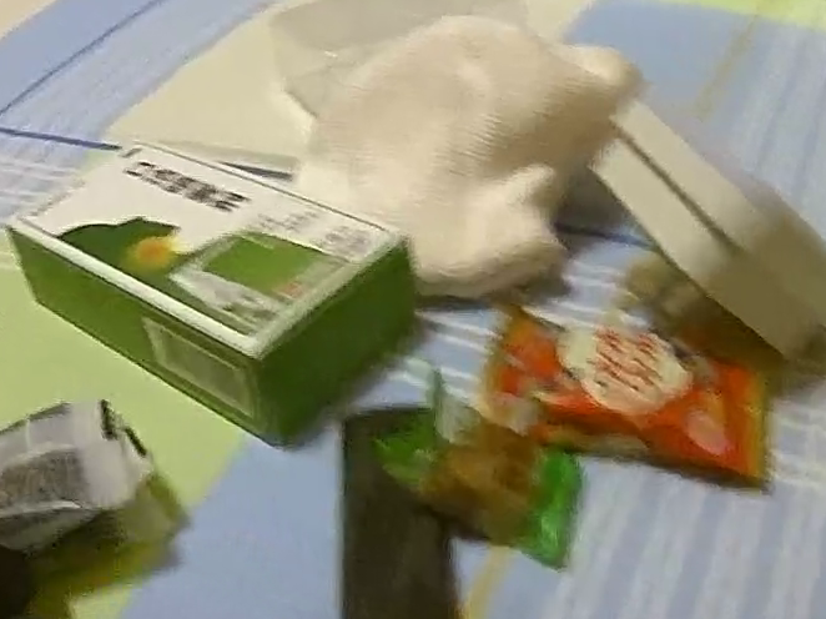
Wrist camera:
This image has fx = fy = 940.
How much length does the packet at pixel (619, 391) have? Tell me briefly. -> I make the packet at pixel (619, 391) about 6.7 centimetres.
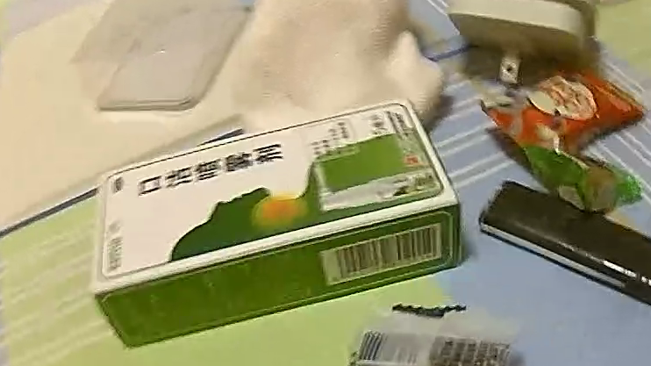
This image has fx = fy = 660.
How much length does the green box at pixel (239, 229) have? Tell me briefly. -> I make the green box at pixel (239, 229) about 11.3 centimetres.
